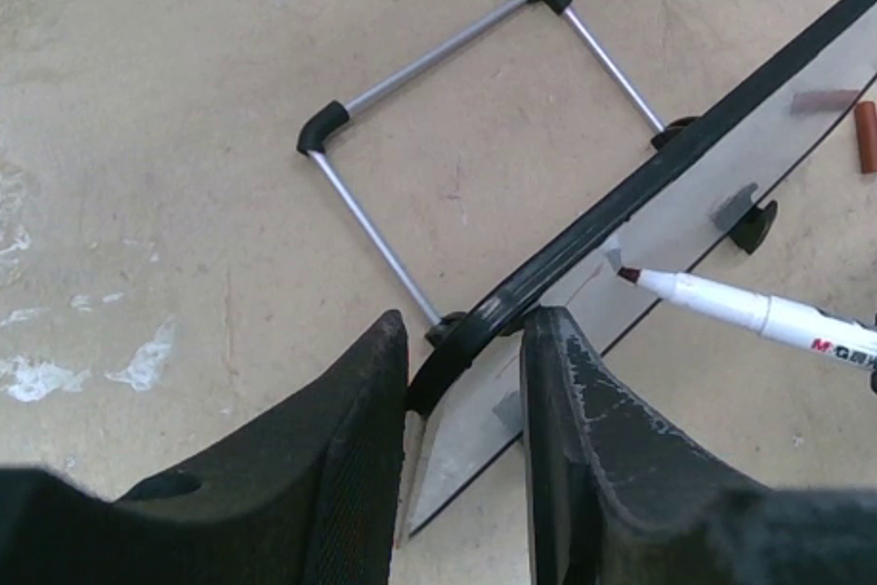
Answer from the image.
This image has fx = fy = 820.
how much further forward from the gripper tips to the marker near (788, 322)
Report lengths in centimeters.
1.4 cm
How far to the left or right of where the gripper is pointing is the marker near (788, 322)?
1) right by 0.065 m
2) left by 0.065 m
1) right by 0.065 m
